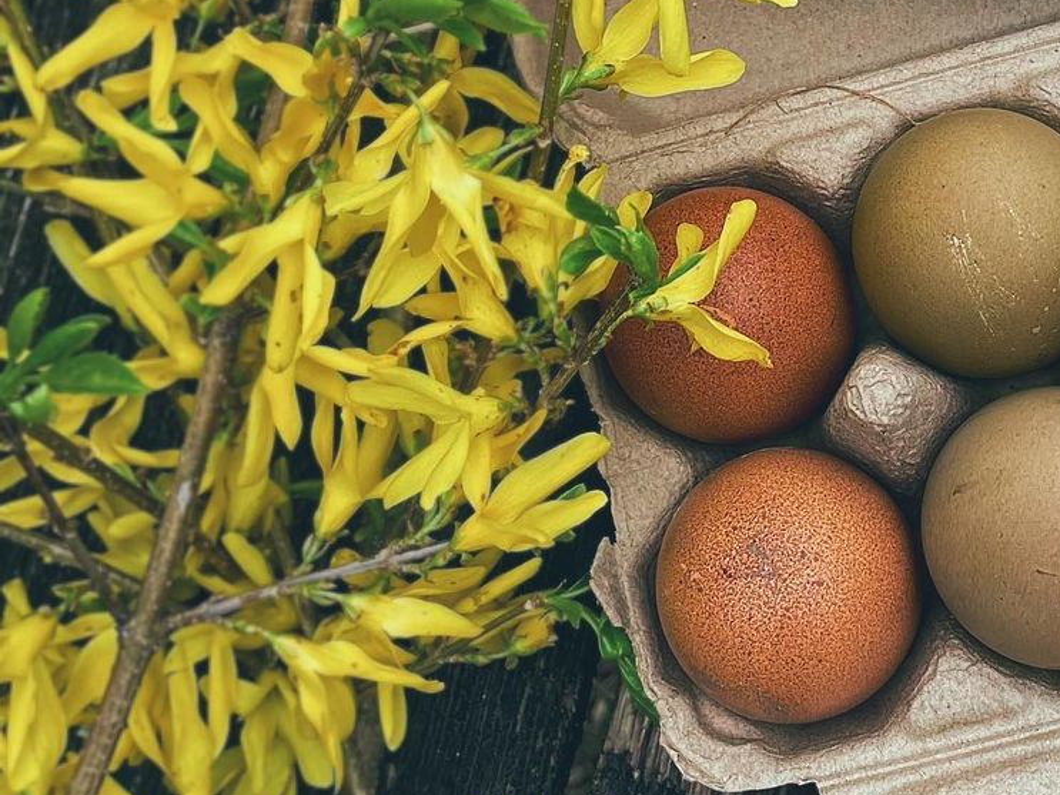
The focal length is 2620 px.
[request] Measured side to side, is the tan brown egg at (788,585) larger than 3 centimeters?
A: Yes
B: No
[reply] A
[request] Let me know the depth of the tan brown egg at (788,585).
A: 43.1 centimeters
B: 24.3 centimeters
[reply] A
